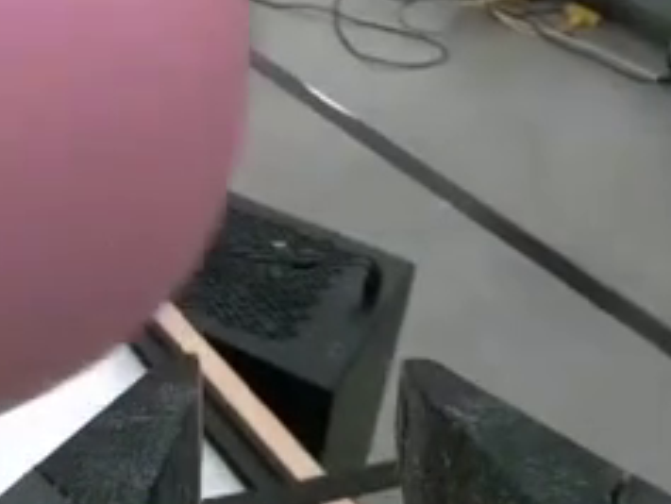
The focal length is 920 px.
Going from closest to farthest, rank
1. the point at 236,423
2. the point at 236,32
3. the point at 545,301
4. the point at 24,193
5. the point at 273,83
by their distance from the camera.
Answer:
1. the point at 24,193
2. the point at 236,32
3. the point at 236,423
4. the point at 545,301
5. the point at 273,83

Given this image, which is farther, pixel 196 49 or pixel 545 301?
pixel 545 301

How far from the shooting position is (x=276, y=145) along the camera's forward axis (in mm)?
2276

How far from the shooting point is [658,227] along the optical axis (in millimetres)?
2196

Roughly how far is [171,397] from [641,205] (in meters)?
2.289

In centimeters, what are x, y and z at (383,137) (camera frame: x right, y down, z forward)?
(11.2, -29.1, 235.8)

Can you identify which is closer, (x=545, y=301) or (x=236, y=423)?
(x=236, y=423)

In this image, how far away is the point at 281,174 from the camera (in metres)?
2.196

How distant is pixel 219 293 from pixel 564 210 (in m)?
1.352

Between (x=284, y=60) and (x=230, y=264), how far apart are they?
1630 millimetres

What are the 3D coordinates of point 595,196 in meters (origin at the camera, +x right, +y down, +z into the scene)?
(0.605, -0.132, 2.271)

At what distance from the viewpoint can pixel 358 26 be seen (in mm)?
2815

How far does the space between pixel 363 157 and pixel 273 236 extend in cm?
122.2

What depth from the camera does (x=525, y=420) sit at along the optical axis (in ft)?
0.293

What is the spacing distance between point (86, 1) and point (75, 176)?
24 mm

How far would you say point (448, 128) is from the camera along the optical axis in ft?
8.003

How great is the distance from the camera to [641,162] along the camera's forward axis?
94.59 inches

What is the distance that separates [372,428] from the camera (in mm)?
1273

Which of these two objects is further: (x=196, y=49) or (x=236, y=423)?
(x=236, y=423)

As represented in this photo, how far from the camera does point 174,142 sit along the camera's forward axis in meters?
0.137

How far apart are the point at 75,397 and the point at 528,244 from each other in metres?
1.641

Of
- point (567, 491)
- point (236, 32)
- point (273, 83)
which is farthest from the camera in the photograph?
point (273, 83)

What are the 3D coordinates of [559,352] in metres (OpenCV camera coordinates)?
(0.422, 0.193, 1.845)
